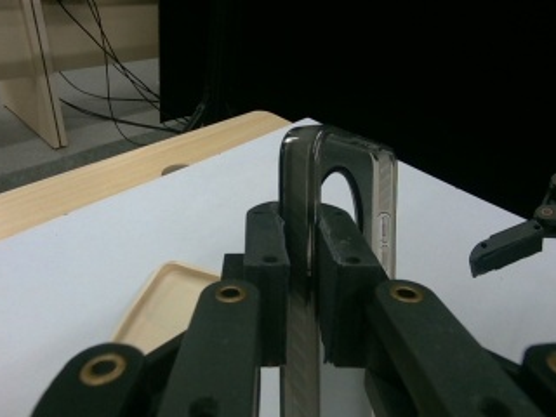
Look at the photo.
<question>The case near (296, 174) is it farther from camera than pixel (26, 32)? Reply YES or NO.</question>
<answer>NO</answer>
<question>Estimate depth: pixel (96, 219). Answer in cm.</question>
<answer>34.9 cm, roughly.</answer>
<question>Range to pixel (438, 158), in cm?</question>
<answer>Estimated at 103.5 cm.</answer>
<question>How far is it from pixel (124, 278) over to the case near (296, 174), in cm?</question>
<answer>roughly 25.1 cm</answer>
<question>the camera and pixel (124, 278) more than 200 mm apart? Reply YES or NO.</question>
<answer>YES</answer>
